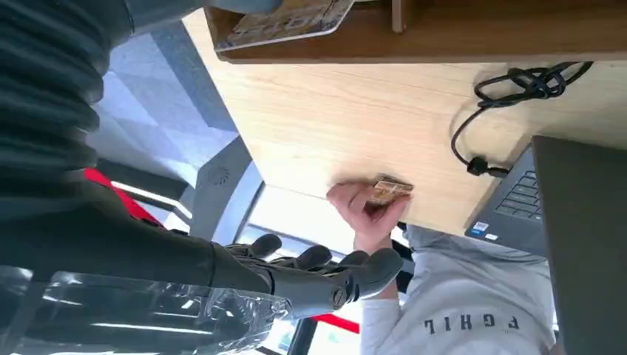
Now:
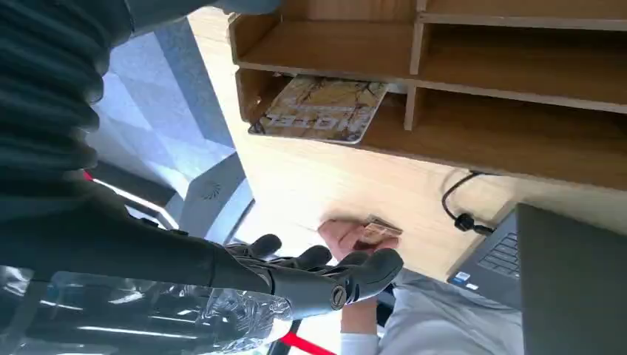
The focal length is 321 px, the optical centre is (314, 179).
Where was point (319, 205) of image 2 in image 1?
[325, 171]
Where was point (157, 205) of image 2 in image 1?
[171, 198]
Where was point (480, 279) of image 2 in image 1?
[499, 228]
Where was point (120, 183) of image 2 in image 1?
[132, 181]
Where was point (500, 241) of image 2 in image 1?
[517, 182]
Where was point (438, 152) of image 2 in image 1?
[435, 50]
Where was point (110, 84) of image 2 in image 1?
[110, 84]
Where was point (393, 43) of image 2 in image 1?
out of view
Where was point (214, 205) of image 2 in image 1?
[225, 189]
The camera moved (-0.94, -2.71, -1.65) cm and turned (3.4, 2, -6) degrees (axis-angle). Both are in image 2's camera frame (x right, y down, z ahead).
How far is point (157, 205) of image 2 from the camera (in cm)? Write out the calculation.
In image 1: (171, 198)
Lens distortion: small
Without the rotation = (171, 198) rotated by (-3.4, -2, 6) degrees = (155, 202)
Shift in y = 202 - 205 = -3 px, too small to triangulate
Depth by eye ~ 317.6 cm
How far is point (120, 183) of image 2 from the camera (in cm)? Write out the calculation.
In image 1: (132, 181)
Lens distortion: small
Without the rotation = (132, 181) rotated by (-3.4, -2, 6) degrees = (117, 180)
Shift in x = 117 - 120 = -3 px, too small to triangulate
Depth by eye ~ 334.3 cm
